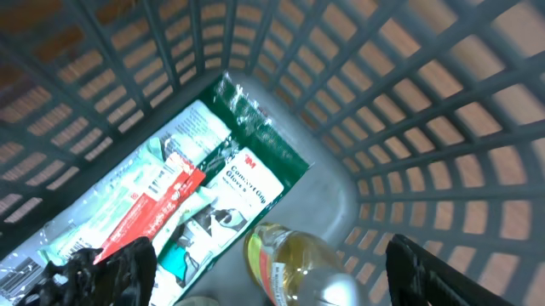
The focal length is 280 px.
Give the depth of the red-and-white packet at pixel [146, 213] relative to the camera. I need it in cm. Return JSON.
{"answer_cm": 21.9}
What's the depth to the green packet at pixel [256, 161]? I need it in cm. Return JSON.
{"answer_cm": 28.4}
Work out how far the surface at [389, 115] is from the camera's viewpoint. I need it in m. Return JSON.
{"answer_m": 0.205}
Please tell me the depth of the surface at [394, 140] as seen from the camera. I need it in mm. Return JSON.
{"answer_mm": 222}
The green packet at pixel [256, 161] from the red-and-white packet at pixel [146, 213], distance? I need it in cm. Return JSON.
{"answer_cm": 11.4}
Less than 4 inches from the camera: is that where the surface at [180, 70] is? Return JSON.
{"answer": false}
